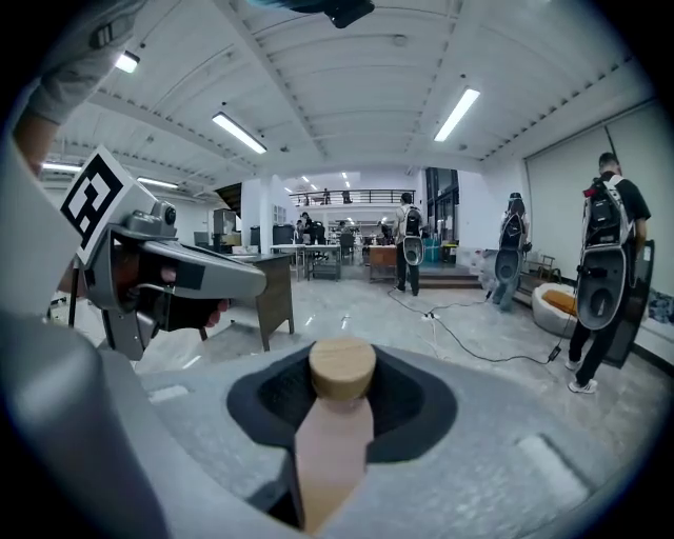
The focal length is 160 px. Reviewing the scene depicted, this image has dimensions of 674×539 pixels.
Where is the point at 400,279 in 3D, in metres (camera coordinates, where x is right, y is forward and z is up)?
(1.039, 2.696, -0.270)

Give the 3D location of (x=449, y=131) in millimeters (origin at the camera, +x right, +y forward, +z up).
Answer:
(1586, 1659, 1972)

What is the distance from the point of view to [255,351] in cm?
111.9

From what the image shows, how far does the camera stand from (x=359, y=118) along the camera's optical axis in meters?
2.072

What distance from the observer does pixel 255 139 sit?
2053mm

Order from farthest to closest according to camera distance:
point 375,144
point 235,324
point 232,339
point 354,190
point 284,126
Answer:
point 354,190 > point 375,144 > point 284,126 > point 235,324 > point 232,339

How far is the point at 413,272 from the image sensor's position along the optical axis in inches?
95.98

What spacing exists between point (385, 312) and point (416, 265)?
97.2cm

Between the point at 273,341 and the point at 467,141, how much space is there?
4531 mm

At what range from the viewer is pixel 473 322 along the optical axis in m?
1.459

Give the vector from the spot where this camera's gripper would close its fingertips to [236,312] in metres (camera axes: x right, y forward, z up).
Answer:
(-1.059, 1.294, -0.433)

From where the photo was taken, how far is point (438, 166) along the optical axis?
118.72 inches

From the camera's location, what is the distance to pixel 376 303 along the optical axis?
2217mm

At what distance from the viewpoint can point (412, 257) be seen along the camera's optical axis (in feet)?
7.908

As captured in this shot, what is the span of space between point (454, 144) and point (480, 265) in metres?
2.634

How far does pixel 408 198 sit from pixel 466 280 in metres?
2.152

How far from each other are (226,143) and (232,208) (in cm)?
313.7

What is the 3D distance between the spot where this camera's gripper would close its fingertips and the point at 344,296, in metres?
2.486

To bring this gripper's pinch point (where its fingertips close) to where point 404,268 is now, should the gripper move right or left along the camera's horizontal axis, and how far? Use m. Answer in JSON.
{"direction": "right", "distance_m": 1.101}

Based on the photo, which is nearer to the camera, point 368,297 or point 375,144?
point 368,297

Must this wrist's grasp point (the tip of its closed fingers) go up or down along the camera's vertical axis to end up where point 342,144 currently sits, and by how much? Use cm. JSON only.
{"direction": "up", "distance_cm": 257.5}

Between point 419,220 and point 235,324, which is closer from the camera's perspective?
point 235,324

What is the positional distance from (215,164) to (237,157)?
968 millimetres

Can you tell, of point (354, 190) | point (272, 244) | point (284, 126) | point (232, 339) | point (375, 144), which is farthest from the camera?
point (354, 190)

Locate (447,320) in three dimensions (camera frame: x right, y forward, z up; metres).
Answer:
(1.226, 1.599, -0.658)

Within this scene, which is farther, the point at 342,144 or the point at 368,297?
the point at 342,144

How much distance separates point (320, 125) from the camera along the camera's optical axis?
2.254 m
